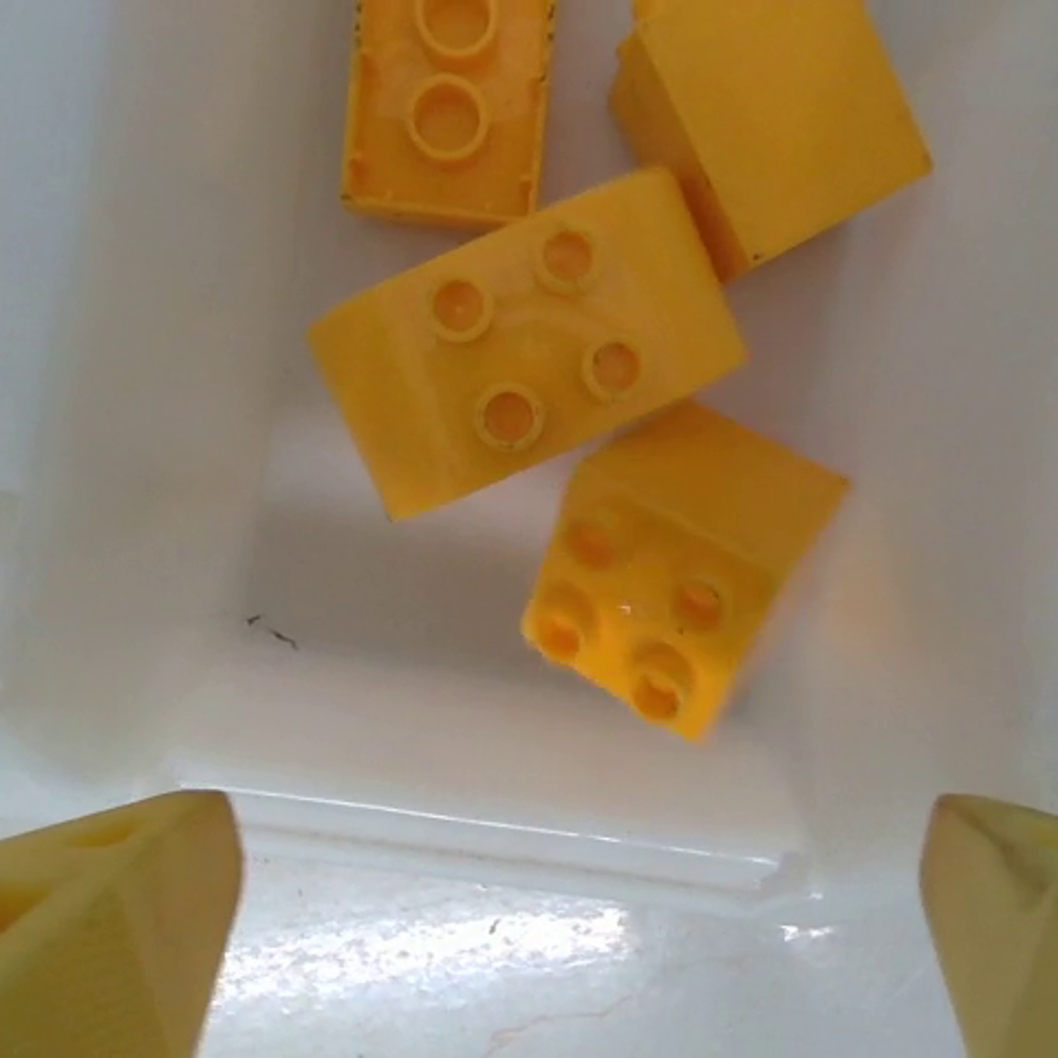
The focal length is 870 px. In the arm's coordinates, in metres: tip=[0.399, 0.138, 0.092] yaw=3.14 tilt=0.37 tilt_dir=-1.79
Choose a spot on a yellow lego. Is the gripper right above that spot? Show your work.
Yellow lego: pixel (693, 516)
Spot straight below the gripper: (552, 662)
Gap right in the picture ~ 0.018 m
Gap up in the picture ~ 0.032 m
Picture right, in the arm's axes = (cos(yaw), sin(yaw)) = (cos(3.14), sin(3.14)) = (-1.000, 0.002)
Picture up, in the arm's axes = (-sin(yaw), cos(yaw)) = (-0.002, -1.000)
Move = gap right * picture right + gap up * picture up = 0.018 * (-1.000, 0.002) + 0.032 * (-0.002, -1.000) = (-0.018, -0.032) m
New position = tip + move = (0.399, 0.138) + (-0.018, -0.032) = (0.381, 0.106) m
Length of the move = sqrt((-0.018)**2 + (-0.032)**2) = 0.037 m
Lined up (within 0.02 m)? 0.037 >= 0.02, so no
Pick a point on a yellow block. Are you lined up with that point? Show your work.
Yellow block: pixel (574, 320)
Spot straight below the gripper: (552, 662)
Gap right in the picture ~ 0.002 m
Gap up in the picture ~ 0.059 m
Picture right, in the arm's axes = (cos(yaw), sin(yaw)) = (cos(3.14), sin(3.14)) = (-1.000, 0.002)
Picture up, in the arm's axes = (-sin(yaw), cos(yaw)) = (-0.002, -1.000)
Move = gap right * picture right + gap up * picture up = 0.002 * (-1.000, 0.002) + 0.059 * (-0.002, -1.000) = (-0.002, -0.059) m
New position = tip + move = (0.399, 0.138) + (-0.002, -0.059) = (0.397, 0.079) m
Length of the move = sqrt((-0.002)**2 + (-0.059)**2) = 0.059 m
Lined up (within 0.02 m)? 0.059 >= 0.02, so no
